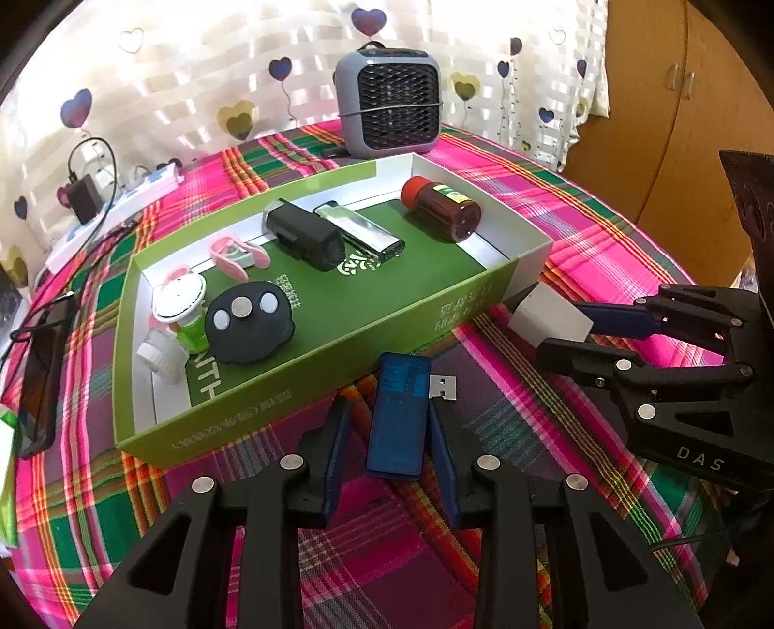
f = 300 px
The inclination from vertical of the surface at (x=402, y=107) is 9°.
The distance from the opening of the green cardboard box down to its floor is 3.4 cm.
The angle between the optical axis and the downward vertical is 40°.
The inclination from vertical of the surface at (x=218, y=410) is 1°.
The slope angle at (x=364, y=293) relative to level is 1°.
